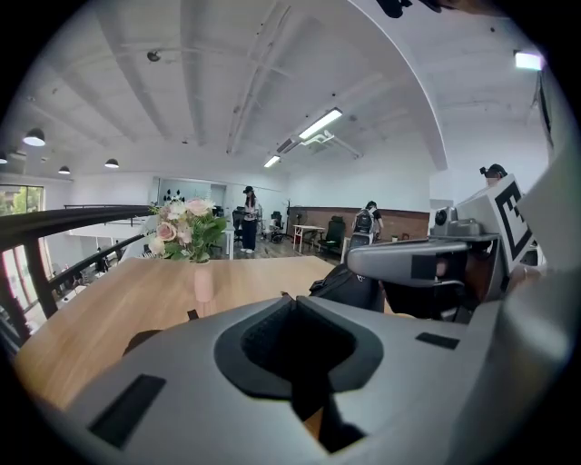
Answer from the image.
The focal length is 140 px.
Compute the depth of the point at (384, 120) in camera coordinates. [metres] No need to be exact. 1.92 metres
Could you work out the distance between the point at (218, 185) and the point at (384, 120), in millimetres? 5671 millimetres
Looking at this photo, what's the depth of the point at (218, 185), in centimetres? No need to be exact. 501 centimetres
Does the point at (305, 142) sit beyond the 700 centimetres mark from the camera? no
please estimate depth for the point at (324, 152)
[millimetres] 3862 millimetres
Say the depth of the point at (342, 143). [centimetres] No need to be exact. 266 centimetres
